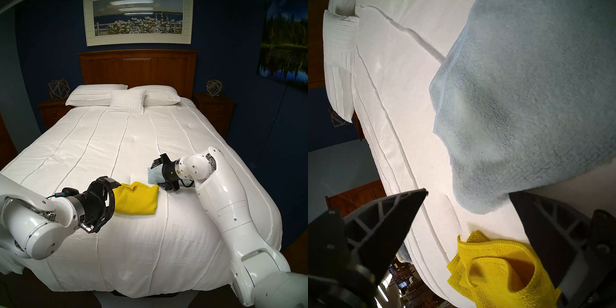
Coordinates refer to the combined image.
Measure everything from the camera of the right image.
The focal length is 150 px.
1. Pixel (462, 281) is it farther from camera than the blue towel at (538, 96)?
Yes
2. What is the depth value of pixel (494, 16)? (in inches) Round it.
About 3 in
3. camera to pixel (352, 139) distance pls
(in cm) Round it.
About 229 cm
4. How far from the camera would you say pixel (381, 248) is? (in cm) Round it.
About 7 cm
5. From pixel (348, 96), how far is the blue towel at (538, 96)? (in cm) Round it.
About 139 cm
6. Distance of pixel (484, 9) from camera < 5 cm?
No
